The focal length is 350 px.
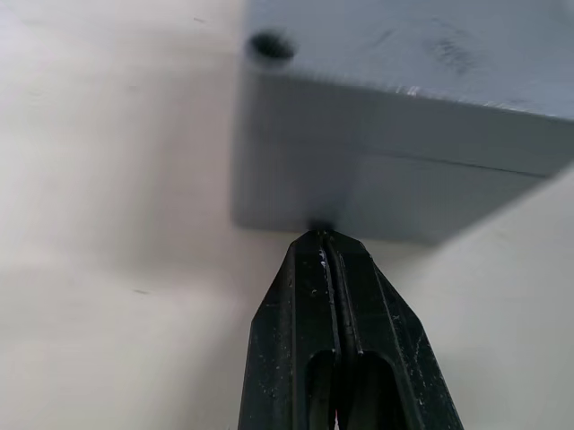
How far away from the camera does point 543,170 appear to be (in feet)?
0.227

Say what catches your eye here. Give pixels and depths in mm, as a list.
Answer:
- lid (403, 54): 58 mm
- box wall (359, 193): 74 mm

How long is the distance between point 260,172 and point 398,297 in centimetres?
3.6

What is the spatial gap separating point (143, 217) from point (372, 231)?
0.059m

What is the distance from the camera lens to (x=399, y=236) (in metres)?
0.097

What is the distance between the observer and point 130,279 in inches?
3.24

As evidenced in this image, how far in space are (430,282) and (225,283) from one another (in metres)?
0.055

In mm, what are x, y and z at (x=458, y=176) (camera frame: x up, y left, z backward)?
(7, -34, -70)

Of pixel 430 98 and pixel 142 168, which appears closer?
pixel 430 98

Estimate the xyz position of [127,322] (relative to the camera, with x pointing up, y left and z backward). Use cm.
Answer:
(-2.4, 3.5, -7.8)

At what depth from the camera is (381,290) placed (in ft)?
0.225

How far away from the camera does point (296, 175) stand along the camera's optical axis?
0.070 metres

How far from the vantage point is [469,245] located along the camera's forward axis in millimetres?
103

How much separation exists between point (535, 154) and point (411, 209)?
2.6 centimetres

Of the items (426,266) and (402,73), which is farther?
(426,266)

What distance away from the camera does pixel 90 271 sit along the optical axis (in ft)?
0.267

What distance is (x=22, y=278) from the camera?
0.078m
